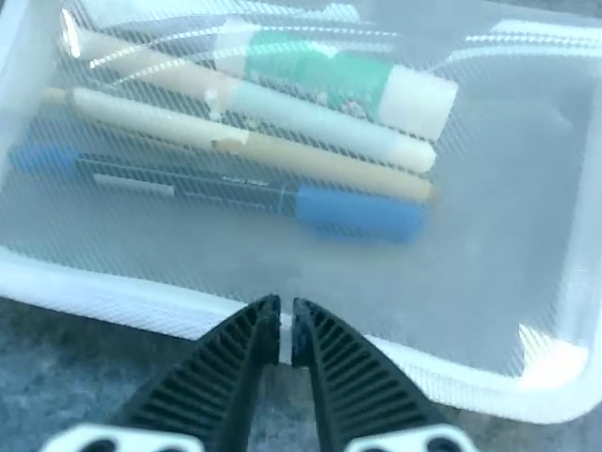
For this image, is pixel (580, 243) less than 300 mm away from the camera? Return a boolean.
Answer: true
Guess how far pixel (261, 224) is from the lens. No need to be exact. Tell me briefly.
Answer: In camera coordinates, pixel (261, 224) has a depth of 142 mm.
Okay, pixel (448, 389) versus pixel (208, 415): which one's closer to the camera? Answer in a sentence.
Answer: In the depth comparison of pixel (448, 389) and pixel (208, 415), the closer one is pixel (208, 415).
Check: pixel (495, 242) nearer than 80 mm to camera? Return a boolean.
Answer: false
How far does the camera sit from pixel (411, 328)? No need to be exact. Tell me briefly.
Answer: Pixel (411, 328) appears at a camera distance of 134 mm.
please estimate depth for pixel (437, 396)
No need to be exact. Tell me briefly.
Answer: Judging by eye, pixel (437, 396) is 127 mm from the camera.
